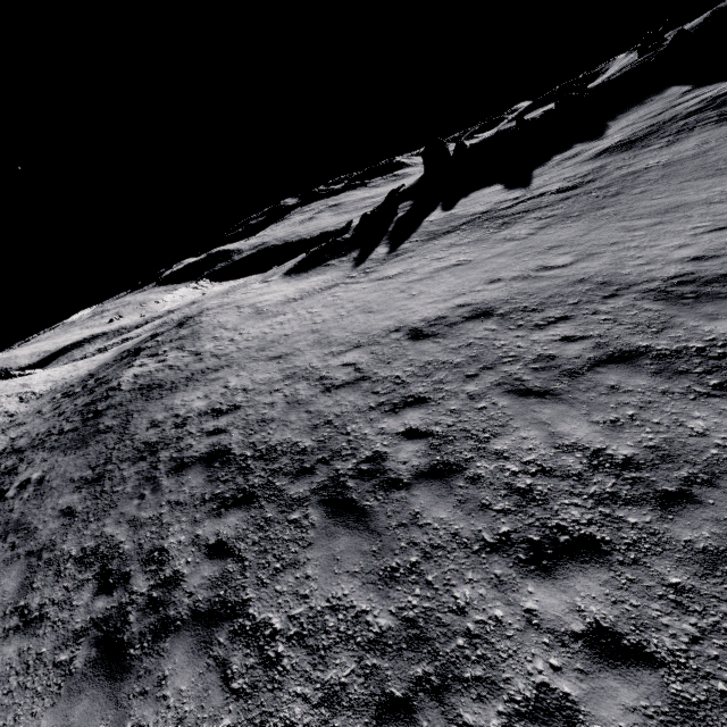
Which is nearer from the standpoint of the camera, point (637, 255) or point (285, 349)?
point (637, 255)

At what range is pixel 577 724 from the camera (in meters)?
3.30

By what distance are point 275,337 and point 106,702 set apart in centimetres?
1191

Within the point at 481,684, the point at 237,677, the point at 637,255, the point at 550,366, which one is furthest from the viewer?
the point at 637,255

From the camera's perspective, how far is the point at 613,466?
203 inches

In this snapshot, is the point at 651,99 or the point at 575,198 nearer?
the point at 575,198

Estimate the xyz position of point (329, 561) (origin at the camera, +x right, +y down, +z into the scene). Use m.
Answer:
(-0.51, 3.01, 5.52)

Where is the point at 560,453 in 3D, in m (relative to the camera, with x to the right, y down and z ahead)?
(3.07, 1.41, 5.66)

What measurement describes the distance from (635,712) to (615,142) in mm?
30142

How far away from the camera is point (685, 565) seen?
3.97m

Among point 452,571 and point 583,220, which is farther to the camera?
point 583,220

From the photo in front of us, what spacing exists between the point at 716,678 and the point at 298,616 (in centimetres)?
446

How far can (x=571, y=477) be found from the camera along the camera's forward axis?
5262 mm

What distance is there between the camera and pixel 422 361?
9453 mm

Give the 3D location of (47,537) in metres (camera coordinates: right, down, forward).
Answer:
(-7.55, 4.16, 8.67)

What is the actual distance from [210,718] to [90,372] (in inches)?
1099

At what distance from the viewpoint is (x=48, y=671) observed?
5664mm

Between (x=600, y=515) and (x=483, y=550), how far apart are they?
61.6 inches

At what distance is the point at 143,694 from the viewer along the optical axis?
4879mm

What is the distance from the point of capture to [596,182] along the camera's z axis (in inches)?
723

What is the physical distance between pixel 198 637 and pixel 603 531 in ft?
18.9

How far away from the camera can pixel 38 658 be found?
594cm

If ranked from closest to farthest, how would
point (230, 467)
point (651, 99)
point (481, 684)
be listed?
point (481, 684), point (230, 467), point (651, 99)
